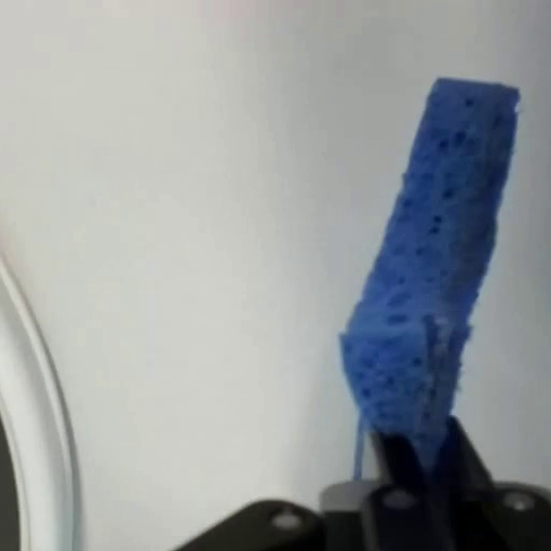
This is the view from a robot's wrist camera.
Q: Looking at the picture, what's the actual width of the sponge in mm? Number only.
A: 22
Q: Tell me how far into the scene the sponge sits, measured from the camera. (Unit: mm) Number only.
A: 154
